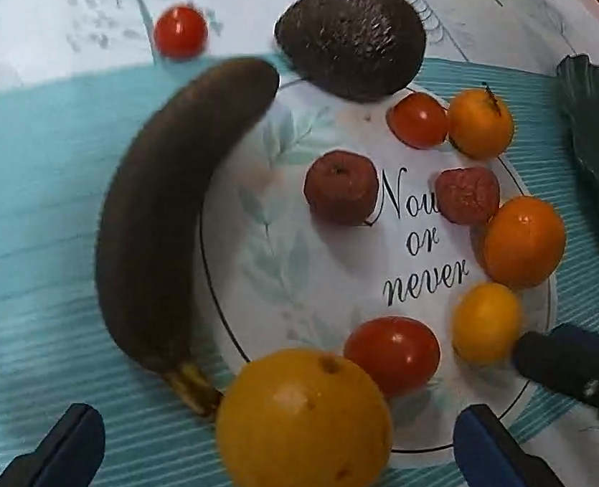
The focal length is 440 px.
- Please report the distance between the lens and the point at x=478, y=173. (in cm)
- Around 19.5cm
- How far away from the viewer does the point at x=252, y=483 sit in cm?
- Around 10.8cm
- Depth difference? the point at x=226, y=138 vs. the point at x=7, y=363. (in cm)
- Around 3.5cm
